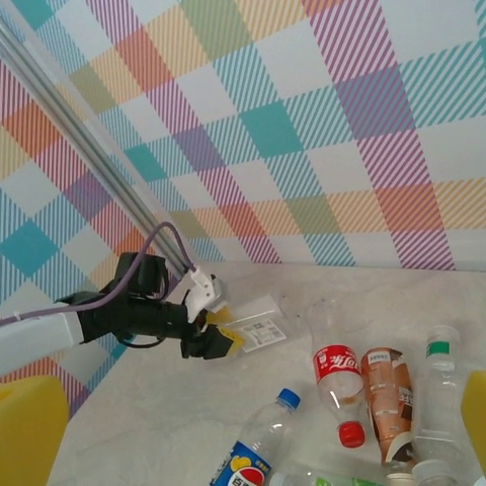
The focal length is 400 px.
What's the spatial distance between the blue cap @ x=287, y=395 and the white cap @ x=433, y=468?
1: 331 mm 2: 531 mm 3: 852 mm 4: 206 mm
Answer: 4: 206 mm
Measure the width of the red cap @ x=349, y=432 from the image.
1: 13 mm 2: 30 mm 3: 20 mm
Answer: 2: 30 mm
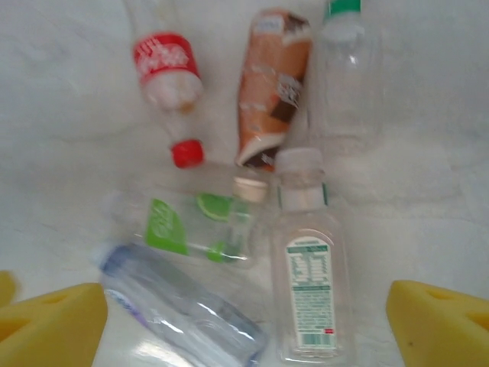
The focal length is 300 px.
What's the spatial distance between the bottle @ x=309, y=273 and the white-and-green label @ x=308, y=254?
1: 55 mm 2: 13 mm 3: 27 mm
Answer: 2: 13 mm
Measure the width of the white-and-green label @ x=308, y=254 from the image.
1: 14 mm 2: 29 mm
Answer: 2: 29 mm
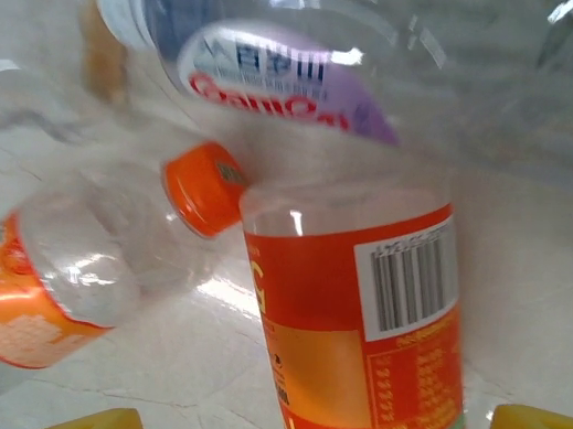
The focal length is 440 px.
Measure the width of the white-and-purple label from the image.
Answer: 22 mm
